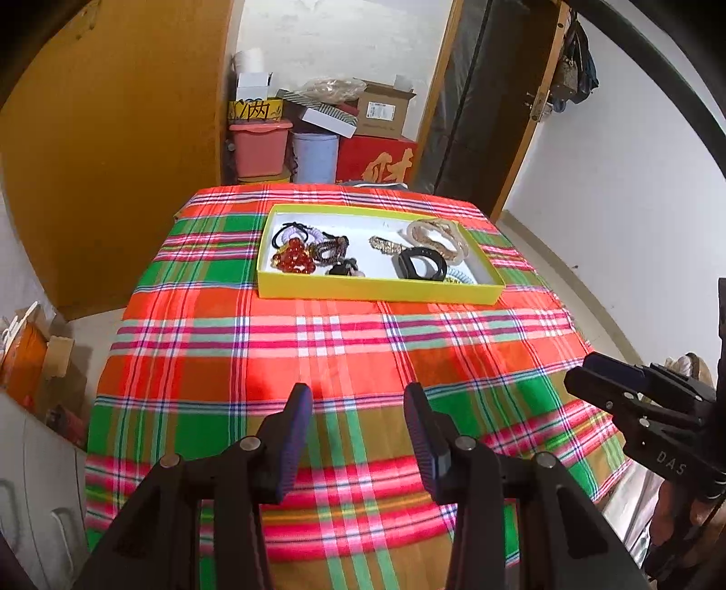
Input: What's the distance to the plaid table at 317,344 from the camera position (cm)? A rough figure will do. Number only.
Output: 24
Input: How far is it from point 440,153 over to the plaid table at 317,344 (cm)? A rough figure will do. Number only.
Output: 192
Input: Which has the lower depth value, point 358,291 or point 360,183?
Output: point 358,291
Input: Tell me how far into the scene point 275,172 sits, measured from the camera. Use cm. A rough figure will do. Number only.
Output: 91
